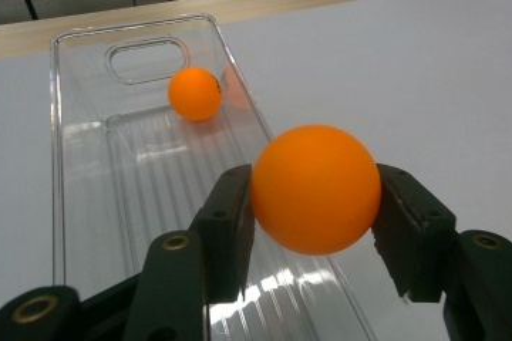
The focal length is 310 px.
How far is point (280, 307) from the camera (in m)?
0.181
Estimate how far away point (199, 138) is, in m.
0.246
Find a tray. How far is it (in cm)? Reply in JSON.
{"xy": [141, 159], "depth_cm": 23.1}
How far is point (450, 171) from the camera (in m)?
0.245
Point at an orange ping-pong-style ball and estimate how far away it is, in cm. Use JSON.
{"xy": [315, 186], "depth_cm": 7.1}
